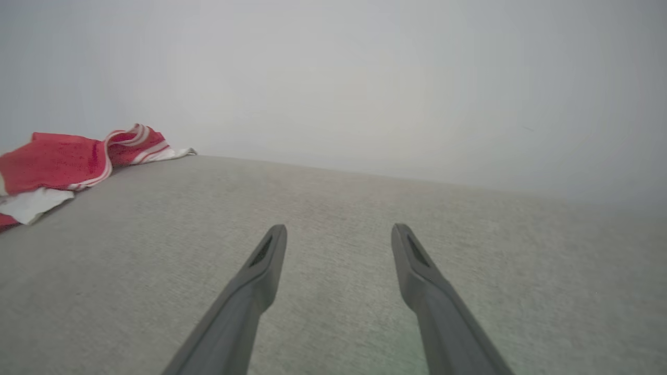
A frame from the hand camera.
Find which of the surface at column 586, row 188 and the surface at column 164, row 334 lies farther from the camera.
surface at column 586, row 188
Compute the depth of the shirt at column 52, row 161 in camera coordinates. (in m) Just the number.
0.357
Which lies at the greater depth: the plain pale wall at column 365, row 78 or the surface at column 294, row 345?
plain pale wall at column 365, row 78
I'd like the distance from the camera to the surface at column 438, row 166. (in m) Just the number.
0.432
